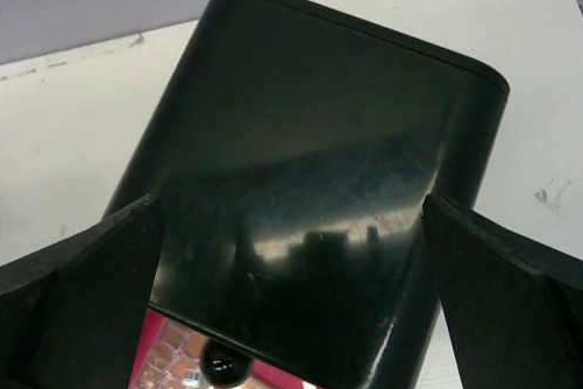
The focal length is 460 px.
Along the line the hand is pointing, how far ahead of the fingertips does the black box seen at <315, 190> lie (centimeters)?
The remaining forward travel before the fingers are even with the black box seen at <315, 190> is 5.7 cm.
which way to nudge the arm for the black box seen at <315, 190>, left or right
To grasp the black box seen at <315, 190>, the jaws have to slide right.
